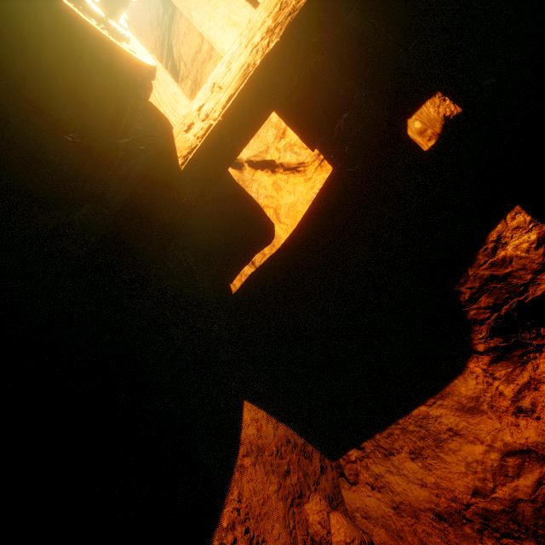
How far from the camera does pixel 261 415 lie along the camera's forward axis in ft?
5.72

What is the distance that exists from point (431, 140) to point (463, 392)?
1.31m

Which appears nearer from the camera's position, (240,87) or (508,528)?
(240,87)

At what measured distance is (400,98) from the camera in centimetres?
107

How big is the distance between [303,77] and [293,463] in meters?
2.10

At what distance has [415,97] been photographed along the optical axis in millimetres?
1044

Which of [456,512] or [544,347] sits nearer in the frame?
[544,347]

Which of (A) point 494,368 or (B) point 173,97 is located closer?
(A) point 494,368

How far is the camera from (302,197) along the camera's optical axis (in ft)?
6.02

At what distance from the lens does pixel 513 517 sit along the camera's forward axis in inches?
50.5

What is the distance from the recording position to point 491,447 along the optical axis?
138 cm

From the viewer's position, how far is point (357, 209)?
1503 mm

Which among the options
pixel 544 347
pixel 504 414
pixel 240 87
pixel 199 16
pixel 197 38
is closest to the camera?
pixel 240 87

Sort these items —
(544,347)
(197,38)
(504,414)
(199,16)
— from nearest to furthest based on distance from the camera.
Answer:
(544,347), (504,414), (199,16), (197,38)

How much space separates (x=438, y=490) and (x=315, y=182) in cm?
187

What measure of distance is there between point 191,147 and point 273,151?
919 millimetres

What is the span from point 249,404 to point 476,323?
1.36 m

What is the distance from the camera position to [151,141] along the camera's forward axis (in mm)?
1673

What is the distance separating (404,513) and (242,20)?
9.14 ft

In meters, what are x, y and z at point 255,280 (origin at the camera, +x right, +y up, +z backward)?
(-0.12, -0.06, -2.02)

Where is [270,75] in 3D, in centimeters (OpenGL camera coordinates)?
(-1, 78, -108)

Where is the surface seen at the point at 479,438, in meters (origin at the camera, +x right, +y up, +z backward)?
(1.07, -0.86, -1.41)

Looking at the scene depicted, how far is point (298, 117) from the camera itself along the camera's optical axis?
1.25m
